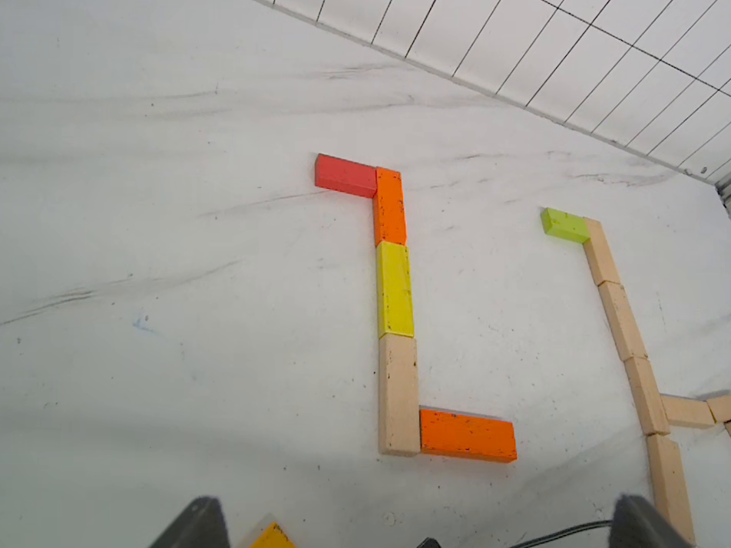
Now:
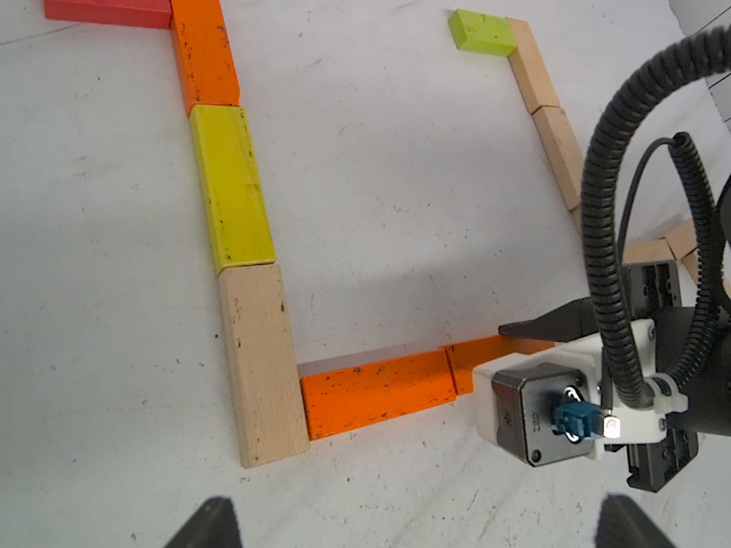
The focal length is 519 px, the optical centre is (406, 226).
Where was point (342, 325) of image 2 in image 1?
[446, 390]
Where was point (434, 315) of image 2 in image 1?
[508, 404]
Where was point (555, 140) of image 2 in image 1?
[614, 306]
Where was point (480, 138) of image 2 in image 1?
[555, 295]
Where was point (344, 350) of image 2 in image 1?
[446, 406]
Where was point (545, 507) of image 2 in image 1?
out of view
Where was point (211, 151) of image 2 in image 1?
[386, 267]
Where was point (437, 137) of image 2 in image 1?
[523, 288]
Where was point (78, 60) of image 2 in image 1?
[326, 208]
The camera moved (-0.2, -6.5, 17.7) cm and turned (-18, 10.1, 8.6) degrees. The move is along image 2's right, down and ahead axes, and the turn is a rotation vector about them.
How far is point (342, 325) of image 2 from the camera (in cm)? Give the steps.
Match in image 1: (446, 390)
Lens distortion: small, but non-square pixels can throw off triangulation
Estimated depth ≈ 29.4 cm
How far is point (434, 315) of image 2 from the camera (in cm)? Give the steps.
Match in image 1: (508, 404)
Lens distortion: small, but non-square pixels can throw off triangulation
Estimated depth ≈ 33.1 cm
